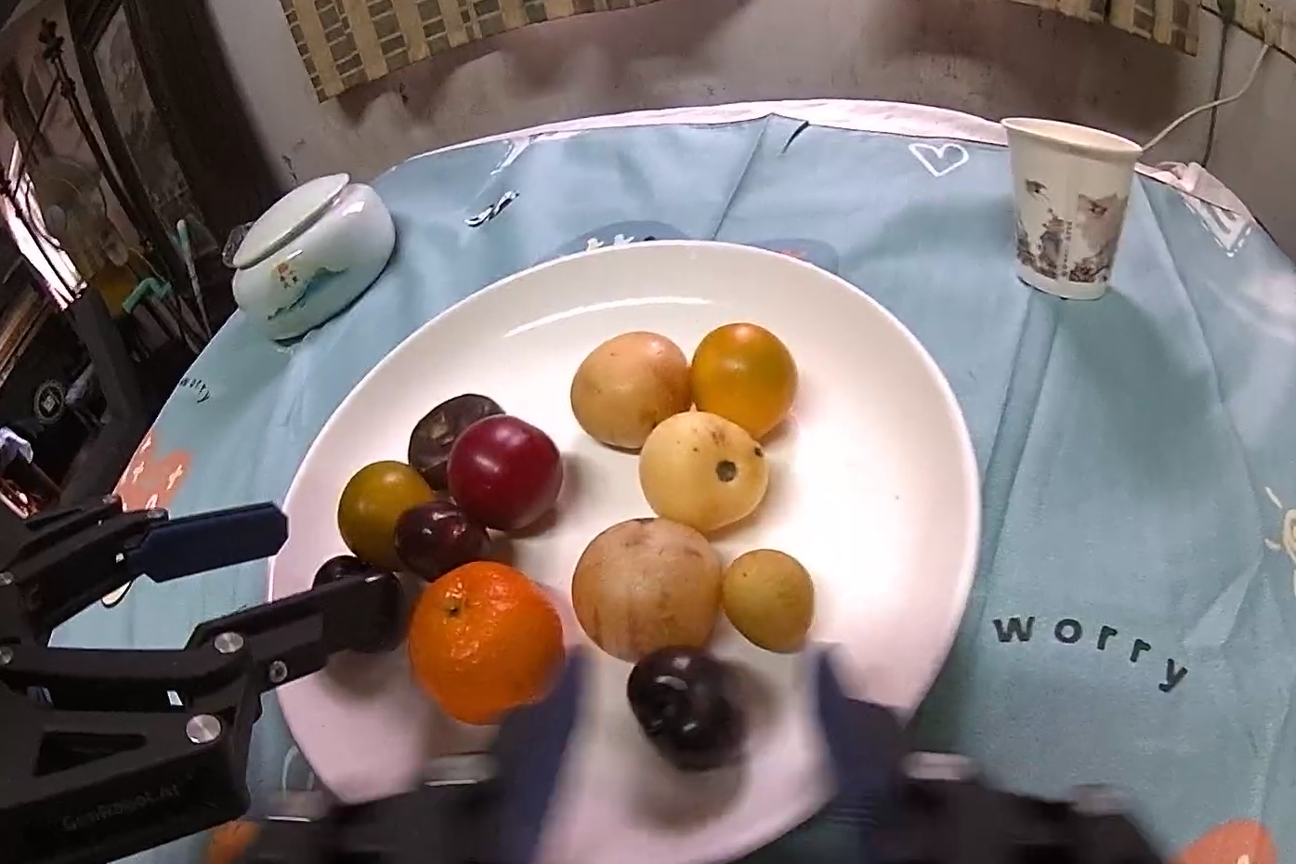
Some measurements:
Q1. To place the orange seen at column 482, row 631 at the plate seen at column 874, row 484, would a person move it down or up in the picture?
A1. up

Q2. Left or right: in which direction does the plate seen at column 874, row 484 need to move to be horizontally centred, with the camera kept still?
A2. left

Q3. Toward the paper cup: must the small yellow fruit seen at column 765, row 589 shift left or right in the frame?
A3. right

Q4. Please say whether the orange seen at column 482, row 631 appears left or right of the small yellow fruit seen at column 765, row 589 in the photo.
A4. left

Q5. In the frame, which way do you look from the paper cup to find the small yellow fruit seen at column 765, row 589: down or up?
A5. down

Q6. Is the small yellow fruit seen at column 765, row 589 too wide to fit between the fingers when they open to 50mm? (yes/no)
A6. no

